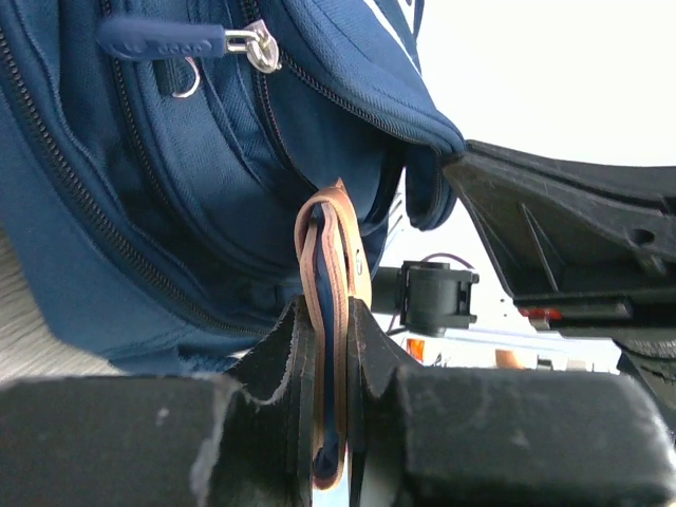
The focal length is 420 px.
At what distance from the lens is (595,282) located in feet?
0.60

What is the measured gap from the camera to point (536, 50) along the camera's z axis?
626mm

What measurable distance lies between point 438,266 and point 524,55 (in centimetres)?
38.8

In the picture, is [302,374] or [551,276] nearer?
[302,374]

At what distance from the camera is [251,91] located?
0.14 m

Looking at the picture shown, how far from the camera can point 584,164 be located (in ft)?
0.59

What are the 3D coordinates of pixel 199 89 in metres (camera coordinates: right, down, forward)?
(-0.043, -0.051, 0.126)

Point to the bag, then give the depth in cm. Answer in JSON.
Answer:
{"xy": [180, 190], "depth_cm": 13.1}

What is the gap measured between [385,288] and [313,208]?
40.7cm

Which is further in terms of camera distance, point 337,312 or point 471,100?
point 471,100

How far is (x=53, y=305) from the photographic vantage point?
14.0 centimetres

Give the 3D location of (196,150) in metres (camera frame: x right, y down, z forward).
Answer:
(-0.045, -0.033, 0.131)

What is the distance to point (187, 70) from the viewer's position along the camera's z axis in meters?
0.12

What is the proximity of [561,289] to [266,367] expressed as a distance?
0.529ft

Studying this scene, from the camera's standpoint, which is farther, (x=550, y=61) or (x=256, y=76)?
(x=550, y=61)

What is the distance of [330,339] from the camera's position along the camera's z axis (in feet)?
0.35

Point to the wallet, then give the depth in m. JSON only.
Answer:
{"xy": [336, 254], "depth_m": 0.108}

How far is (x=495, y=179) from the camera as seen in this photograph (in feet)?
0.58

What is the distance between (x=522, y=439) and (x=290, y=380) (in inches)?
1.95
